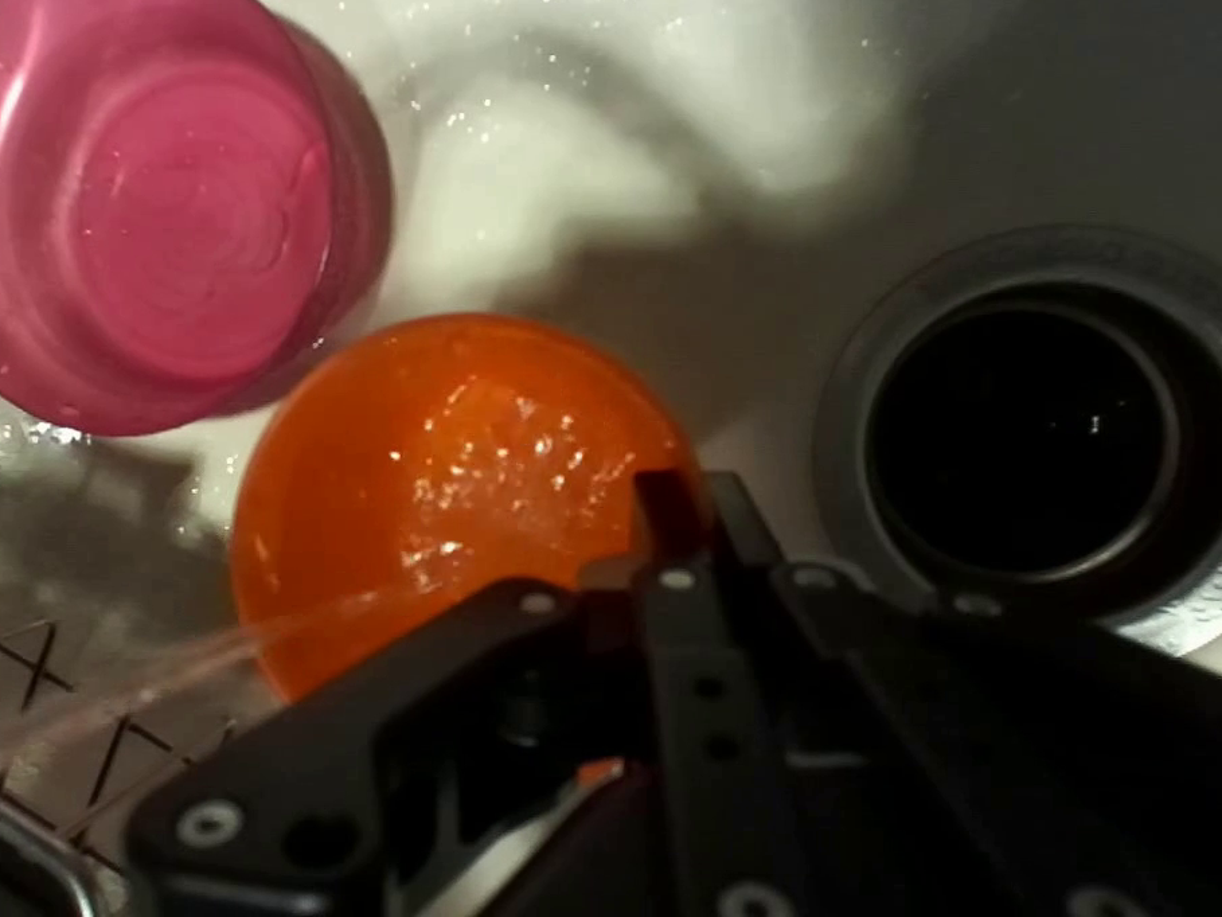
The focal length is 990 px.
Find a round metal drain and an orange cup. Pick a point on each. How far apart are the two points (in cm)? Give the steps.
Round metal drain: pixel (1066, 441), depth ≈ 25.0 cm
Orange cup: pixel (451, 455), depth ≈ 20.2 cm
Difference across the image ≈ 15.3 cm
Depth difference = 25.0 - 20.2 = 4.8 cm
Straight-line distance = sqrt(difference across the image^2 + depth difference^2) = sqrt(15.3^2 + 4.8^2) = 16.0 cm
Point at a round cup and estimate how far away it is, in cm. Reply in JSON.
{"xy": [147, 192], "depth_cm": 29.2}
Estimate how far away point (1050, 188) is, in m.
0.243
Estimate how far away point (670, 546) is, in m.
0.140
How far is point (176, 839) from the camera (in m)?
0.083
